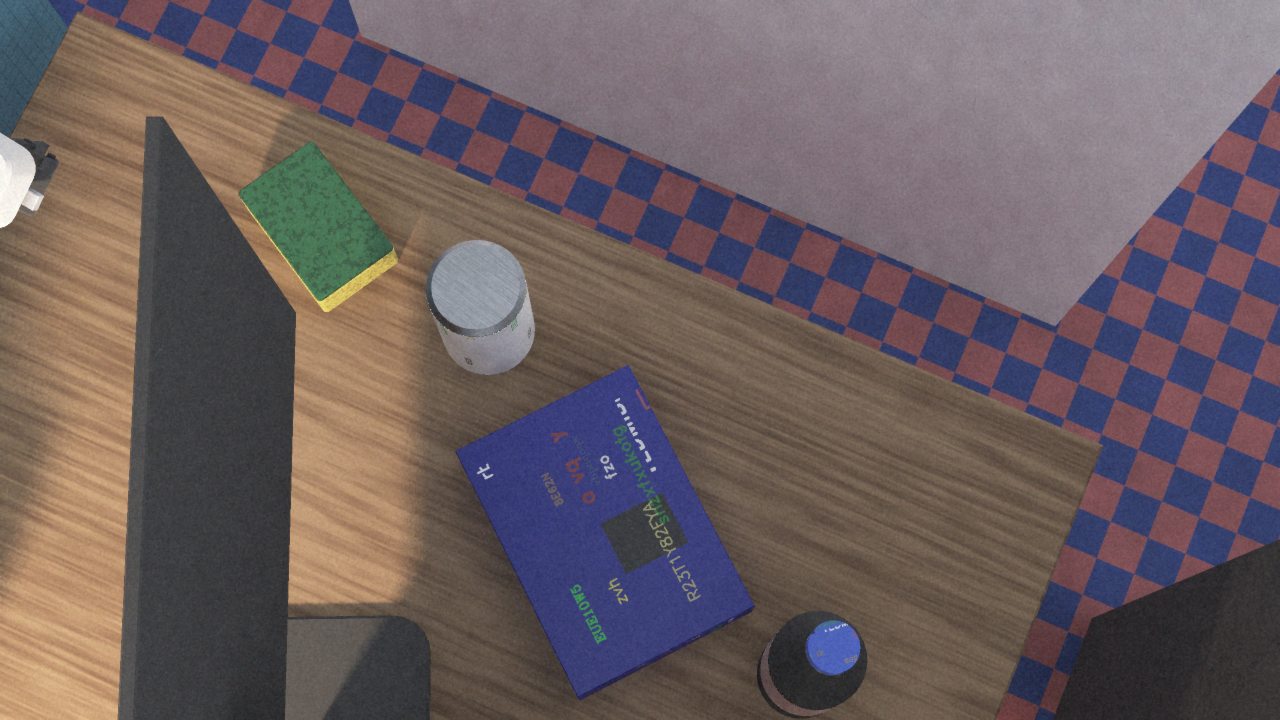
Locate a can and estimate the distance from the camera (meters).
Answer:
[481, 306], 1.261 meters

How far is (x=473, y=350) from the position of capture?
129.8cm

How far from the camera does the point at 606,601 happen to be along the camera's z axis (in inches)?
51.15

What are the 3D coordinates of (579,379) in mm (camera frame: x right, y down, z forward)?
(-43, 14, 1375)

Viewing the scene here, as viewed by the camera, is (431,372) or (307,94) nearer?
(431,372)

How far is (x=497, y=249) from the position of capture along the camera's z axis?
1.269 meters

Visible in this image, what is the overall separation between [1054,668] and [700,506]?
0.836 meters

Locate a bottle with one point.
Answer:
(812, 665)

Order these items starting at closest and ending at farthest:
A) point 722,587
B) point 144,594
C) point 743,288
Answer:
point 144,594, point 722,587, point 743,288

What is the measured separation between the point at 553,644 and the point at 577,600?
0.033 metres

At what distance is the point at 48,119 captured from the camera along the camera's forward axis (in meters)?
1.418

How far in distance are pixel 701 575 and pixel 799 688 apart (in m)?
0.153

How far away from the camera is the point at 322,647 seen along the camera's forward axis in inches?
52.01

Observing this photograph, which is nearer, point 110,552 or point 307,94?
point 110,552

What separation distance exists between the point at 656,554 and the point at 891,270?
0.882 meters

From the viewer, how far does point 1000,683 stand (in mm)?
1327

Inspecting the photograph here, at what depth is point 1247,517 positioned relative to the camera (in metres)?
2.055

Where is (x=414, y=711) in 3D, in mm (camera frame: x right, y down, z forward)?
(-153, 239, 1311)

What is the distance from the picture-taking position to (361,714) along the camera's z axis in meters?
1.311
